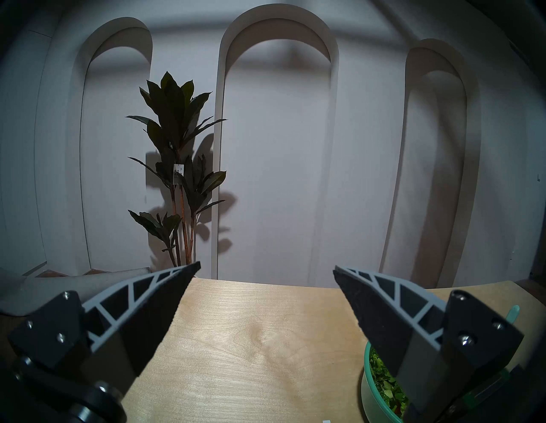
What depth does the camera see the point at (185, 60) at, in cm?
126.1cm
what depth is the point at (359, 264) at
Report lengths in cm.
154.2cm
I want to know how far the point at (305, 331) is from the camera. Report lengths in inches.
15.4in
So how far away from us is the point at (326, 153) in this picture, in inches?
61.3in
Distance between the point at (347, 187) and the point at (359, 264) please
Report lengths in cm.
60.7cm
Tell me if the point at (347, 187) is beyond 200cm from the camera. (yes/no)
no
